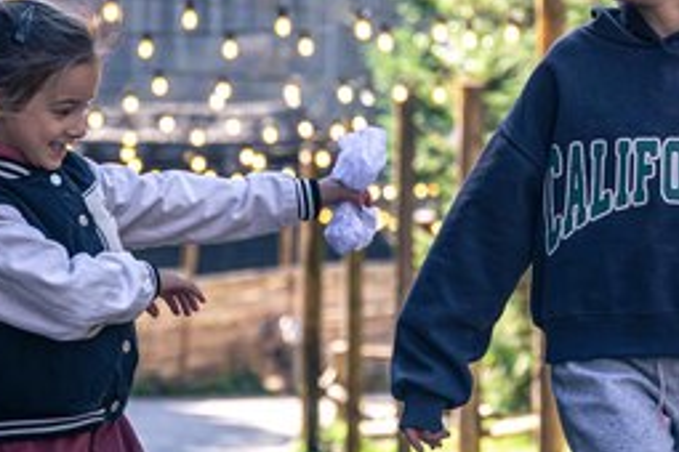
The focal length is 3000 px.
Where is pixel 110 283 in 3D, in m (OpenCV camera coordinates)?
(-0.46, 0.11, 6.05)

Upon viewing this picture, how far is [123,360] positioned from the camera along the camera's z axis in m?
6.29

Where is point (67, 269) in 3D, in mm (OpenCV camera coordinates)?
(-541, 87, 6029)

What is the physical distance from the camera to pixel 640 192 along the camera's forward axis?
5.94m

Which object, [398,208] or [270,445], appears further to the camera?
[270,445]

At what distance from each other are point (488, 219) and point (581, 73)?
35cm

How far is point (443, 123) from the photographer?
4505 centimetres

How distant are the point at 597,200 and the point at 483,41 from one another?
29.9 metres

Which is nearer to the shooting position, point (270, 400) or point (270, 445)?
point (270, 445)

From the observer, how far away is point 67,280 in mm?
5998

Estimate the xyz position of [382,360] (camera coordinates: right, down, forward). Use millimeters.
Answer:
(670, 2110, 47231)

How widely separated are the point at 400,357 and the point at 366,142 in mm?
576

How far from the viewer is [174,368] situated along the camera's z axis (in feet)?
182

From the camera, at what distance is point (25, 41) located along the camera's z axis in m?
6.13

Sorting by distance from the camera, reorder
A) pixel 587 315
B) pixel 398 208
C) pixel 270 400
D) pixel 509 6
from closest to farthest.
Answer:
pixel 587 315 → pixel 398 208 → pixel 509 6 → pixel 270 400

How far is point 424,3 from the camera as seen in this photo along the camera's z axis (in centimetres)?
3952

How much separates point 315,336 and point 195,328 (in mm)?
18819

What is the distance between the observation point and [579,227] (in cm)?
601

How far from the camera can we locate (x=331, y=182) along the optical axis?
21.1 feet

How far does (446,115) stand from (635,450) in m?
34.2

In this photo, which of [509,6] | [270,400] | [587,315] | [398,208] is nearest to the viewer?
[587,315]

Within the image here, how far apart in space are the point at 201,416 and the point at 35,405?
135 ft
